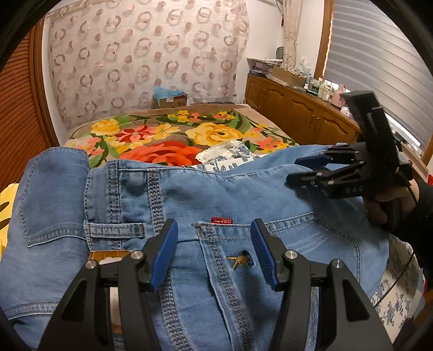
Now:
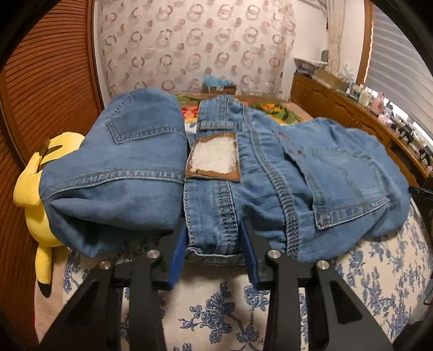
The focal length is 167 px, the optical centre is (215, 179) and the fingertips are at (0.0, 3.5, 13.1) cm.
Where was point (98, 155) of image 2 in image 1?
[16, 270]
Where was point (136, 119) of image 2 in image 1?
[38, 211]
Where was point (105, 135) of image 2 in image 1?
[20, 230]
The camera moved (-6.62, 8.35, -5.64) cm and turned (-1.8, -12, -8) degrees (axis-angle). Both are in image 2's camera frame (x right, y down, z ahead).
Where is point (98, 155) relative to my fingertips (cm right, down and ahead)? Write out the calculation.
Same point in image 1: (16, 270)
Lens distortion: too large to triangulate
Depth ≈ 13.8 cm
Right of the camera ≈ -11.9 cm
Down from the camera ≈ -2.4 cm
From the fingertips = (right, down, depth) − fingertips = (-11.9, -2.4, 13.8) − (0.0, 3.5, 13.1) = (-11.9, -5.9, 0.7) cm
Between the fingers? no
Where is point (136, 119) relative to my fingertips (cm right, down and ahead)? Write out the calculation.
Same point in image 1: (38, 211)
Lens distortion: too large to triangulate
Depth ≈ 20.0 cm
Right of the camera ≈ -10.8 cm
Down from the camera ≈ -8.2 cm
From the fingertips = (right, down, depth) − fingertips = (-10.8, -8.2, 20.0) − (0.0, 3.5, 13.1) = (-10.8, -11.7, 6.9) cm
Between the fingers? no
